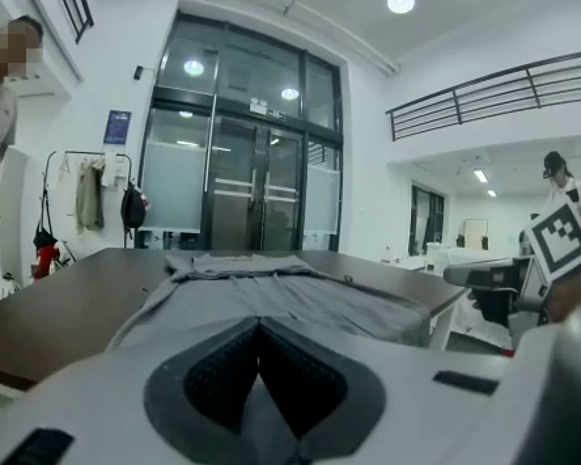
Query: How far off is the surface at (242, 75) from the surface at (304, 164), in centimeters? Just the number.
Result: 186.6
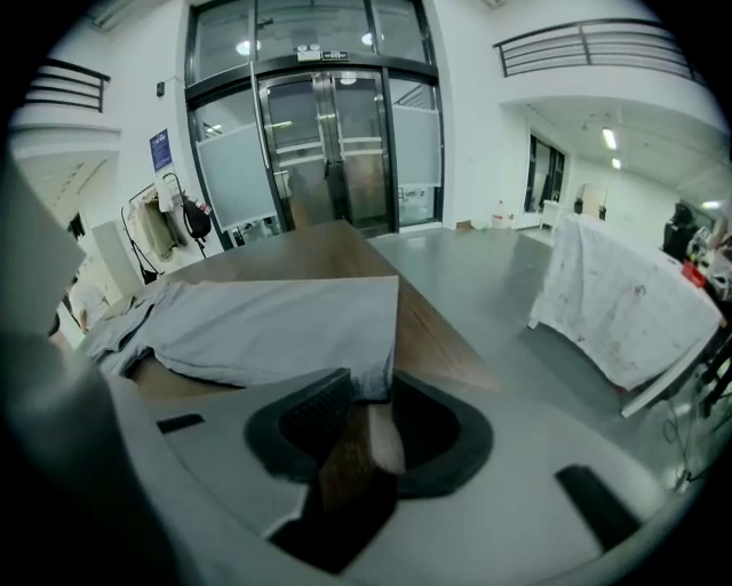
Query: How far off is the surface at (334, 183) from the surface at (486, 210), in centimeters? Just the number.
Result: 263.3
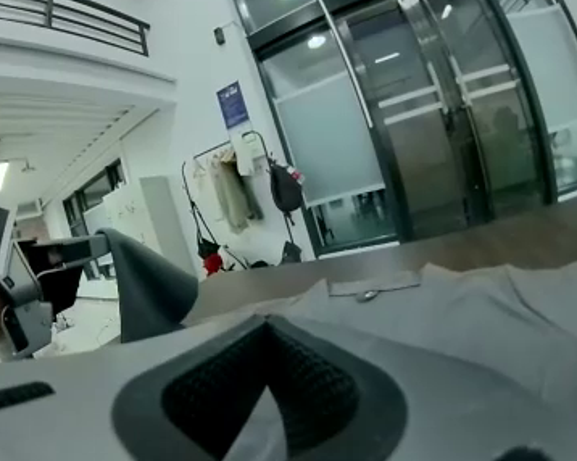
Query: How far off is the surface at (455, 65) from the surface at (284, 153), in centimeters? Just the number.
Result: 192.0
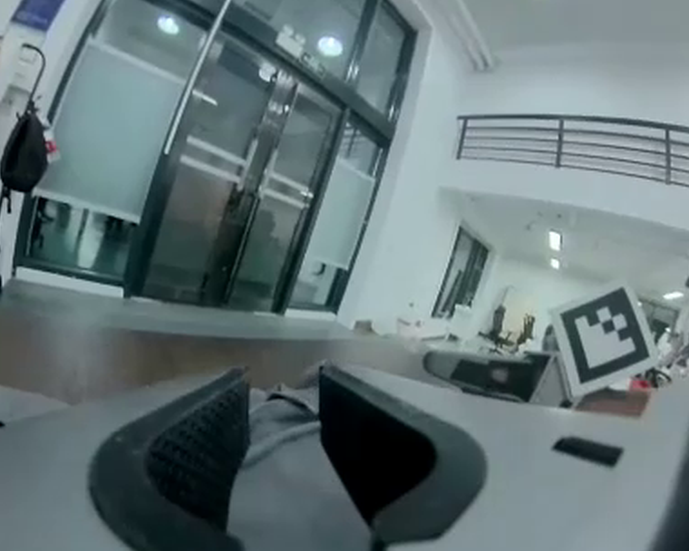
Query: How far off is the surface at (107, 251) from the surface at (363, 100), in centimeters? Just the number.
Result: 308.5
